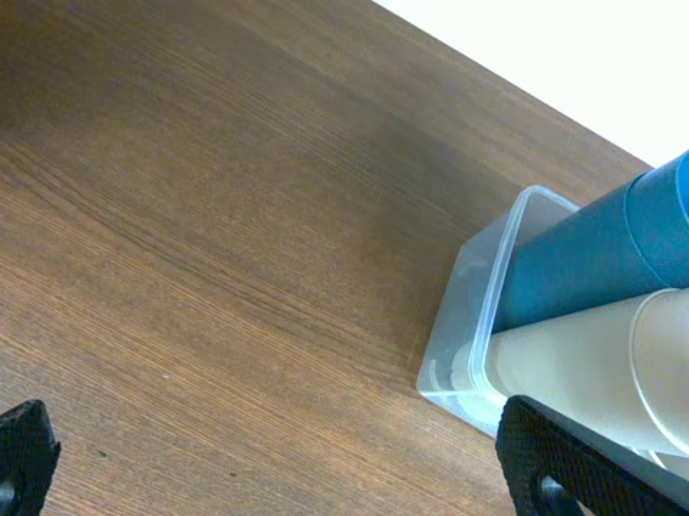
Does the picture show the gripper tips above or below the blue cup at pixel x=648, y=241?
below

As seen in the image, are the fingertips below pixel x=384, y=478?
no

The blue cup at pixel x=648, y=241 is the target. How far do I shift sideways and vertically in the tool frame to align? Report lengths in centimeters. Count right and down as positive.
+21.4, +3.7

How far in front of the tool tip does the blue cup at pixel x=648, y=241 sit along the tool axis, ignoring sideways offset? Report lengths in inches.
6.9

